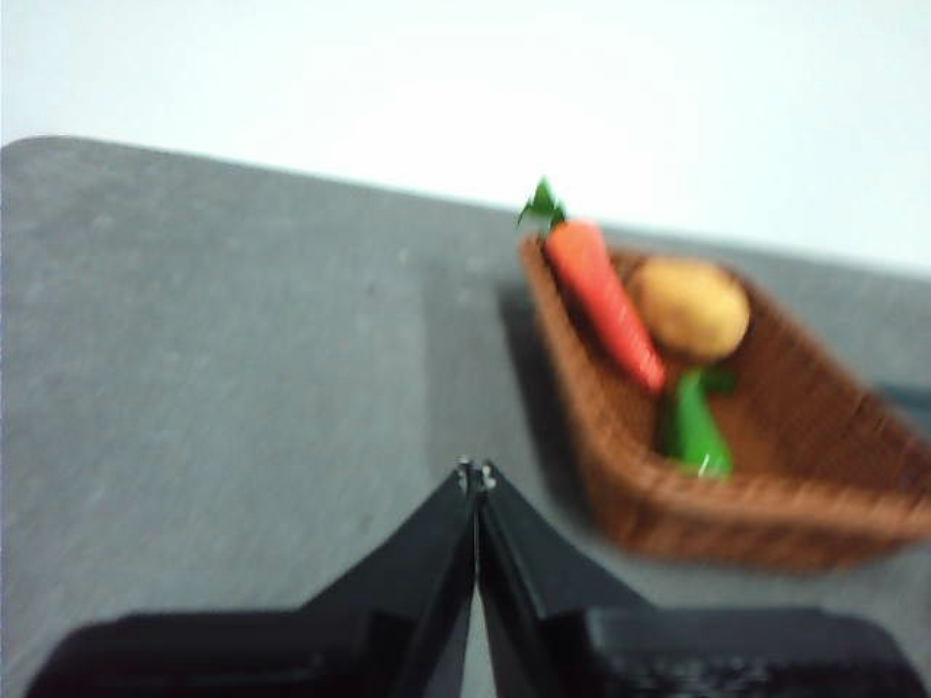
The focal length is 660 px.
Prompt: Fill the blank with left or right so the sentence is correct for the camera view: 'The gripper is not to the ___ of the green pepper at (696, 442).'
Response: right

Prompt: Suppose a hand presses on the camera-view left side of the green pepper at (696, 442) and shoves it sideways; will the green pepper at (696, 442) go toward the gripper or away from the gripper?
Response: away from the gripper

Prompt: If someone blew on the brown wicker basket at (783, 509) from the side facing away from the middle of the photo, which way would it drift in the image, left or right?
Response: left

